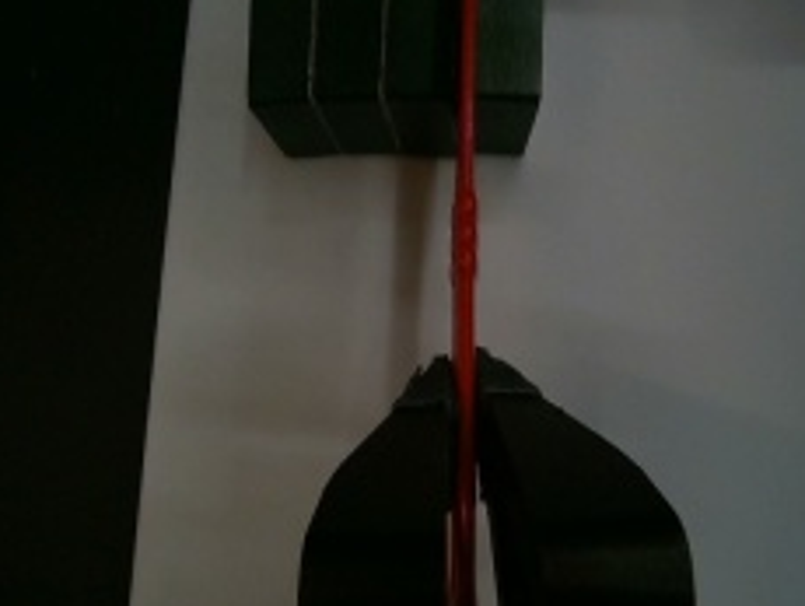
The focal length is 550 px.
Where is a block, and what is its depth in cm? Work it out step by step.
Position in the image: (281, 15)
Edge pixels: (249, 62), (308, 55)
Apparent span = sqrt((308 - 249)^2 + (62 - 55)^2) = 59 px
True span: about 1.7 cm
Depth = focal length * true span / apparent span = 550 * 1.7 / 59 = 15.8 cm
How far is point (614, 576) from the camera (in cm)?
7.1
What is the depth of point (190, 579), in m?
0.181
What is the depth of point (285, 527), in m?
0.179
